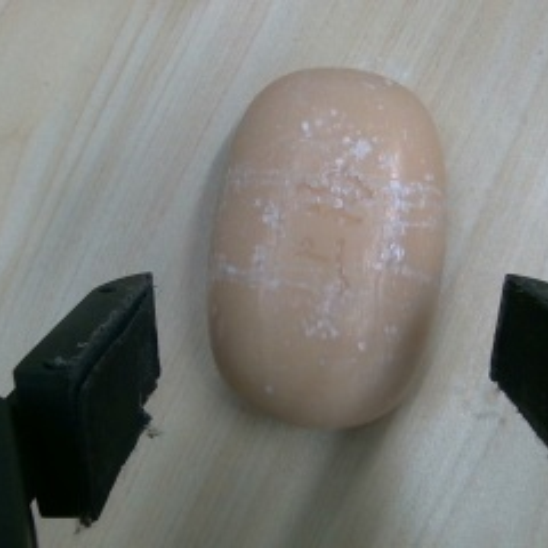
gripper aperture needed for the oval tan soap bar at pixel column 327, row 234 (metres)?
0.056 m.

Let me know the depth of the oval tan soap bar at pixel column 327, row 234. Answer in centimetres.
11.6 cm.

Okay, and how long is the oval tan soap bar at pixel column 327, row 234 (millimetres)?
90 mm.

